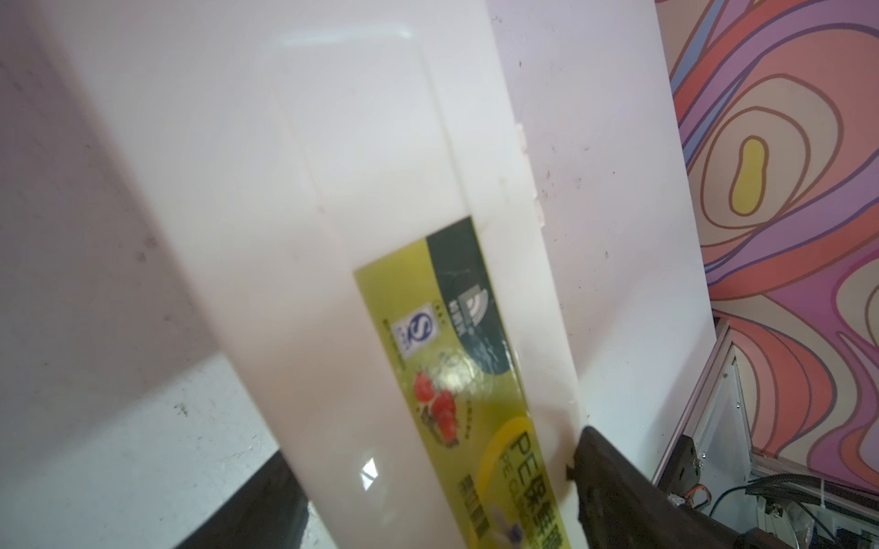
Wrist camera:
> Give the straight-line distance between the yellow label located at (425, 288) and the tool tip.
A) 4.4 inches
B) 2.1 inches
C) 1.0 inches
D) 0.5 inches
B
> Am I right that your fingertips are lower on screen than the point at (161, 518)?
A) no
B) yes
A
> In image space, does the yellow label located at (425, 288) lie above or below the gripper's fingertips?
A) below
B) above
B
